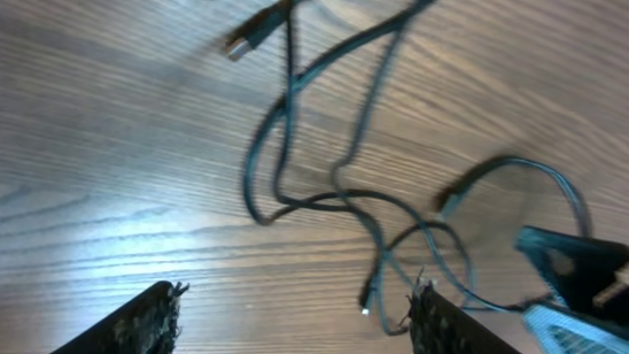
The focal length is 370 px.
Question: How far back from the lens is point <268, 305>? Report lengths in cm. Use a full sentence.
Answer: Relative to the camera, point <268, 305> sits at a depth of 32.2 cm.

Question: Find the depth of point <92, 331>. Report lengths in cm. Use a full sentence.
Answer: Point <92, 331> appears at a camera distance of 6.5 cm.

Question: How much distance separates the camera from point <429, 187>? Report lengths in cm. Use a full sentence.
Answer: From where the picture was taken, point <429, 187> is about 33.7 cm away.

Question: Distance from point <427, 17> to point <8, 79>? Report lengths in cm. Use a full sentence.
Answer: A string stretched from point <8, 79> to point <427, 17> would measure 26.1 cm.

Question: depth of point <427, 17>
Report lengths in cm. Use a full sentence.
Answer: In this image, the depth of point <427, 17> is roughly 26.6 cm.

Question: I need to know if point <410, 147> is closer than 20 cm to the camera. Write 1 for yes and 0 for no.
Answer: 0

